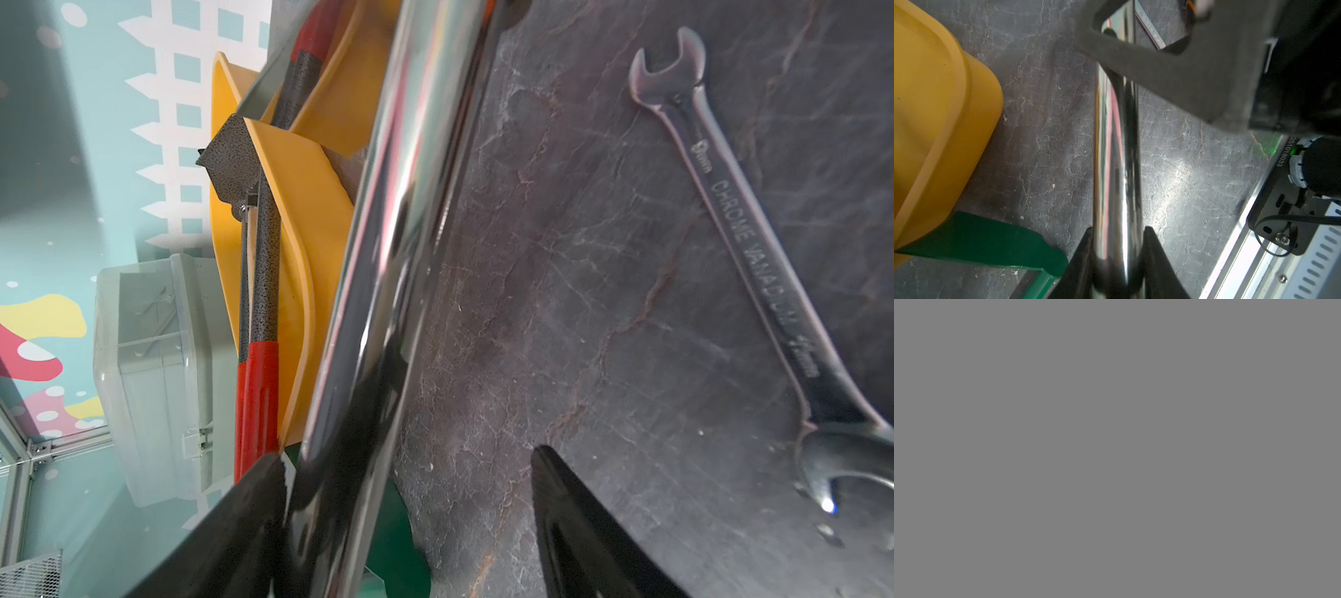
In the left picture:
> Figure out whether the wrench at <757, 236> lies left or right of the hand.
To grasp the wrench at <757, 236>, the jaws have to slide right.
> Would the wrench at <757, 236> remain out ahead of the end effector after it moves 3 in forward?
No.
